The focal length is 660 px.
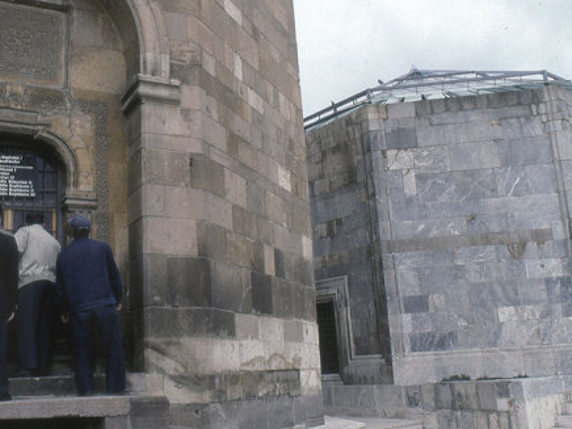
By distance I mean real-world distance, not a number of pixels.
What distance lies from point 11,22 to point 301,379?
540cm

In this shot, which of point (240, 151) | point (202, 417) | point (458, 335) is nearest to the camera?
point (202, 417)

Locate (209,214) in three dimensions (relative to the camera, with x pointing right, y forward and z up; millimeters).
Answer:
(-804, 6883, 0)

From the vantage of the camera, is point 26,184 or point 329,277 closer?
point 26,184

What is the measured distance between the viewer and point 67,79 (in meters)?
6.96

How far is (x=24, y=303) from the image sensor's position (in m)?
5.66

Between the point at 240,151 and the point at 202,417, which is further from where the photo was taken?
the point at 240,151

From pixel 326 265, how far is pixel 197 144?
9.67 m

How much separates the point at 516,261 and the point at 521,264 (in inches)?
4.6

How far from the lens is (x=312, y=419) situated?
840 cm

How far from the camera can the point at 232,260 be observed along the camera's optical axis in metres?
7.29

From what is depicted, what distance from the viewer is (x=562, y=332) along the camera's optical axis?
1457cm

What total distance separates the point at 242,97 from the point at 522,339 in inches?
362

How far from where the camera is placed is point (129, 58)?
23.7 ft

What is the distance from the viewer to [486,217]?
15044 millimetres

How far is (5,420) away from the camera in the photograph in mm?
4152

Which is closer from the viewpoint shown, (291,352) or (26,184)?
(26,184)

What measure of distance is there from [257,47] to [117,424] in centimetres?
579

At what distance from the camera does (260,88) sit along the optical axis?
8.79 metres

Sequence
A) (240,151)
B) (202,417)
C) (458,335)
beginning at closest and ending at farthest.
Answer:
(202,417)
(240,151)
(458,335)

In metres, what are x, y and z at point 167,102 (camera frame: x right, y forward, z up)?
(-1.24, 6.85, 1.16)

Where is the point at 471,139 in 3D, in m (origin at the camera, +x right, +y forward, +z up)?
(4.03, 15.41, 1.64)

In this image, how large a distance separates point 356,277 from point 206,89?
9.03 m
